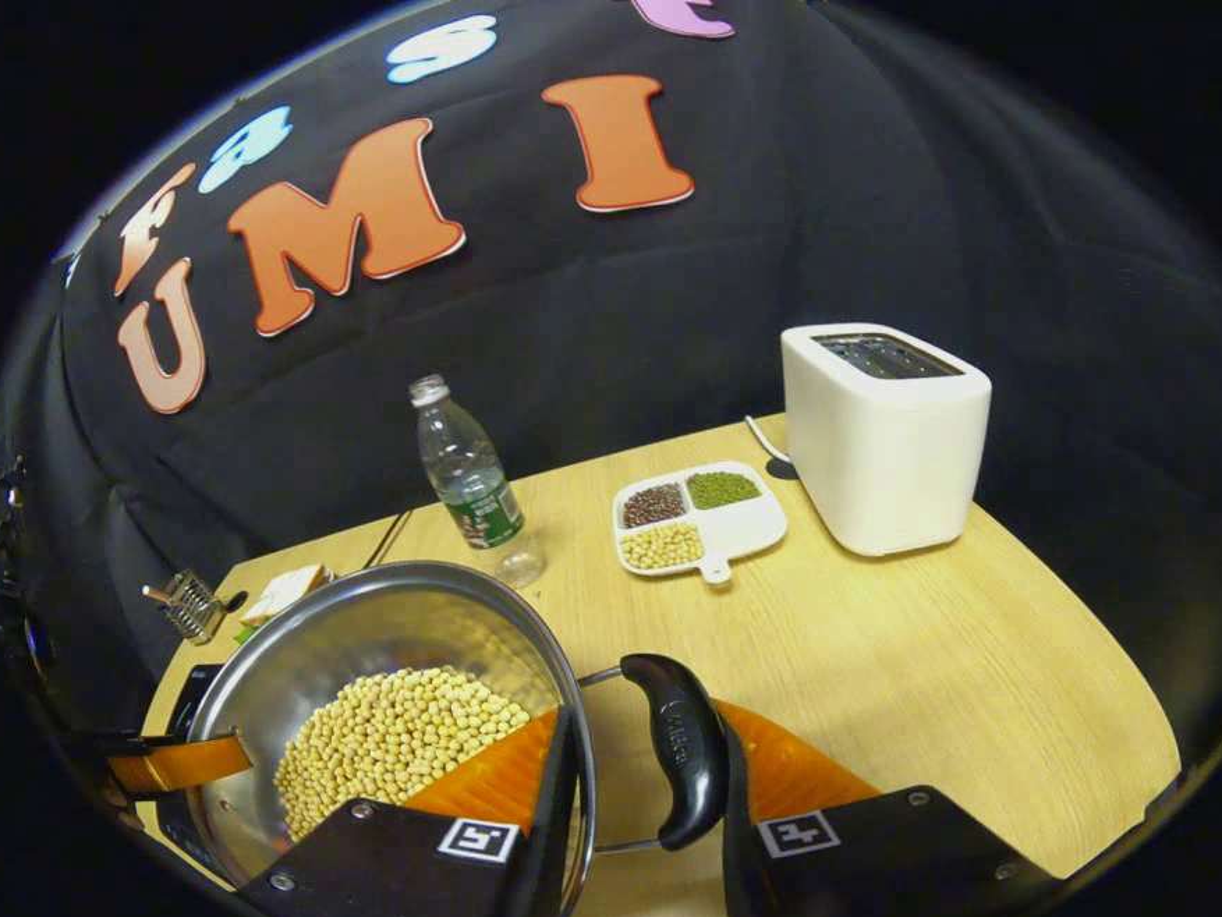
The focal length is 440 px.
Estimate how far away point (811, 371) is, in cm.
32.1
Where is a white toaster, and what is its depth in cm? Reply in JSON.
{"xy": [886, 432], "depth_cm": 25.7}
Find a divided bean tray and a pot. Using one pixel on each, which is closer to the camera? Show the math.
Divided bean tray: pixel (698, 509), depth ≈ 42.0 cm
Pot: pixel (364, 641), depth ≈ 21.5 cm
Depths: 21.5 < 42.0
Closer: pot
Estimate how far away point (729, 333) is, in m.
0.57
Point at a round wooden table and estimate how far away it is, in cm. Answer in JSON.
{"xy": [923, 671], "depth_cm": 23.2}
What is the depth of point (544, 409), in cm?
59.0
